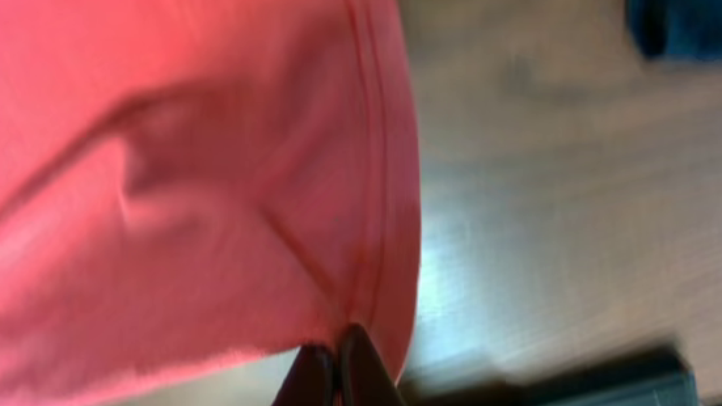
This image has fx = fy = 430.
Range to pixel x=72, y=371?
246 millimetres

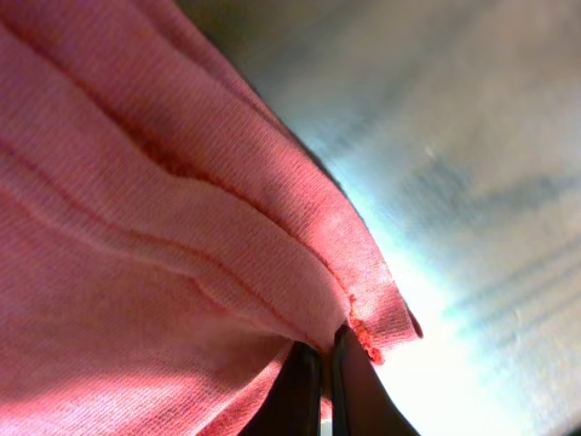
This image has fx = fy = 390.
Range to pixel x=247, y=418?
101 millimetres

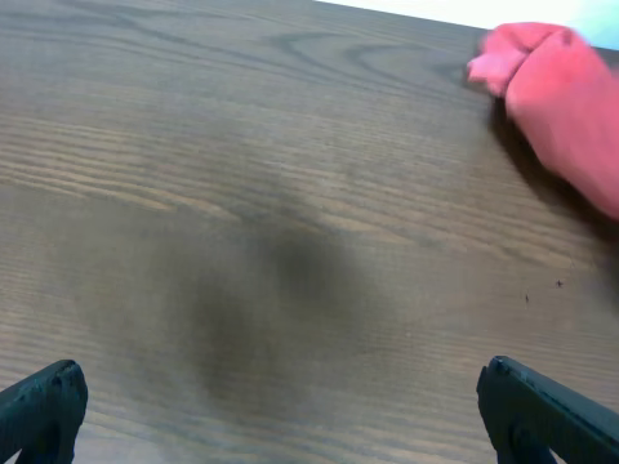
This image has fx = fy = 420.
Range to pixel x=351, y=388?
313 millimetres

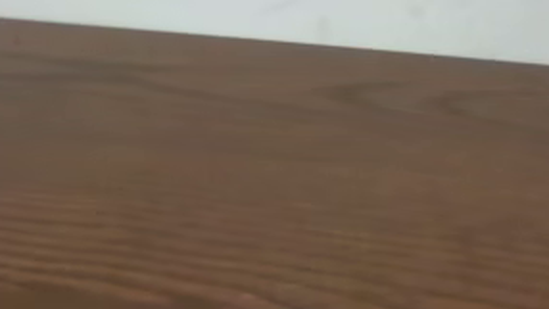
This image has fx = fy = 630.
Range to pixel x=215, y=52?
607 millimetres

